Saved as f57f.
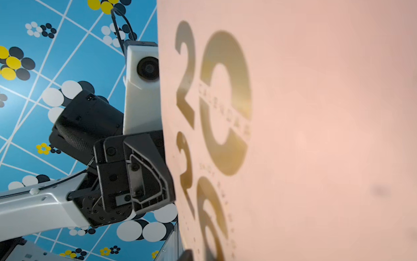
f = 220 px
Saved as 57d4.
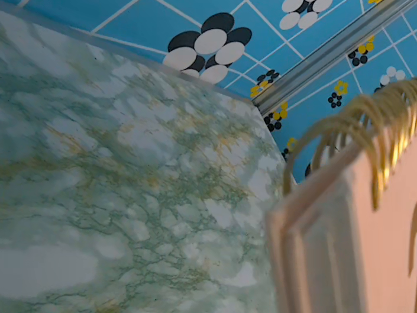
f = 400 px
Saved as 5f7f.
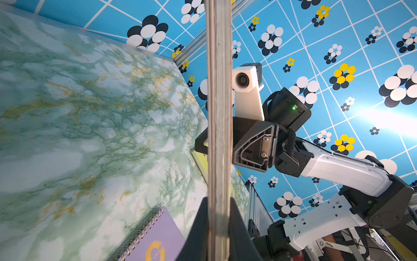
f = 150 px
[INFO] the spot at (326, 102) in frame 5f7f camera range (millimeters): 630
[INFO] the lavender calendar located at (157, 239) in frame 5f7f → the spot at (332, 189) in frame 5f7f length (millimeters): 801
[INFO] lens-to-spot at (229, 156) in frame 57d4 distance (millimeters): 686
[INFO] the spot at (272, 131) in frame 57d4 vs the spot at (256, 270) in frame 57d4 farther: spot at (272, 131) in frame 57d4
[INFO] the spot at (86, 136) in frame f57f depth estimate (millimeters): 273
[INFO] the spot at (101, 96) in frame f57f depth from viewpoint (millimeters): 678
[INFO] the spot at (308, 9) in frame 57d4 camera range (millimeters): 770
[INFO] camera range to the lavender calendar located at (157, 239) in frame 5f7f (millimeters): 251
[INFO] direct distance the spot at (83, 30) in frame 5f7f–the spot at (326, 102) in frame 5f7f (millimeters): 860
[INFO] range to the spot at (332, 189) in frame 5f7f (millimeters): 695
